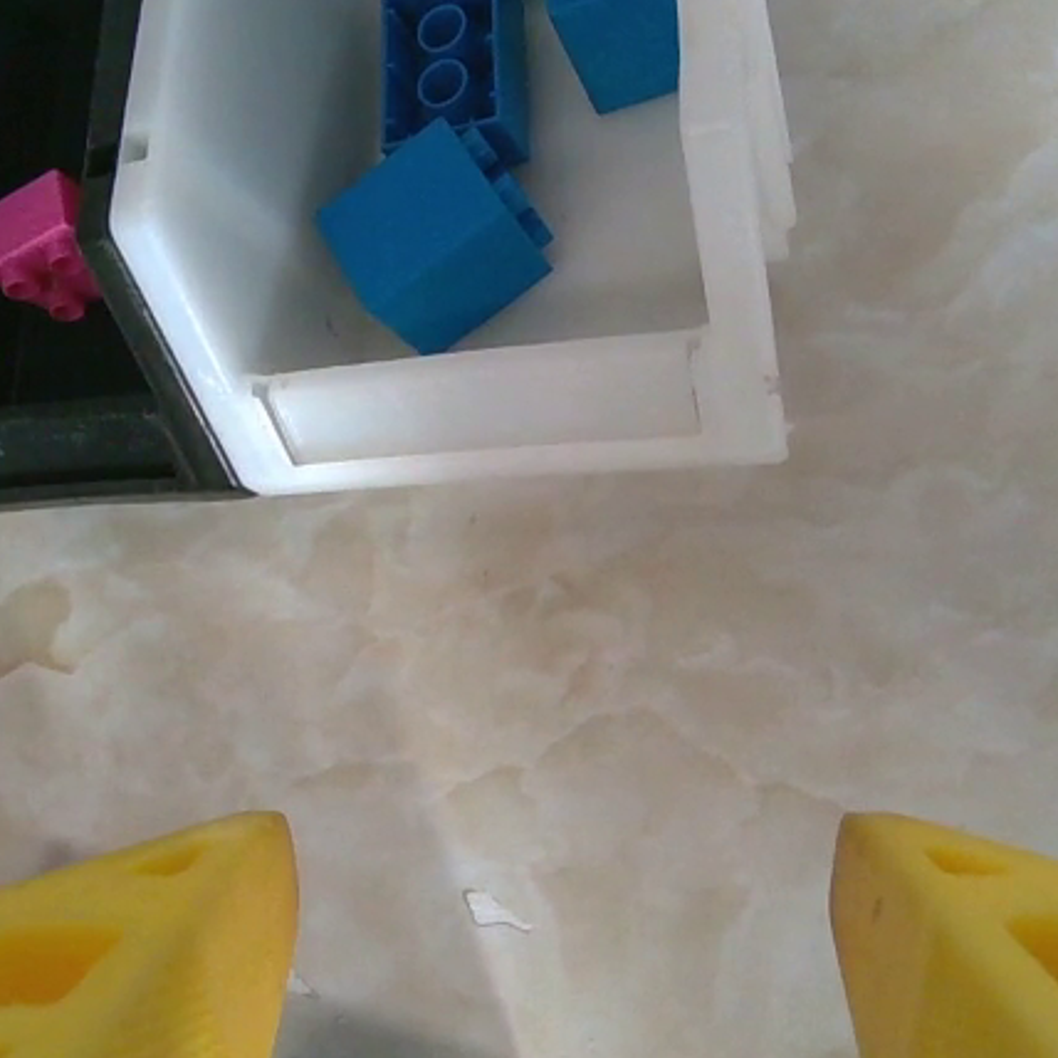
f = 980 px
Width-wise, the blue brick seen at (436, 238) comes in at 4.3 cm.
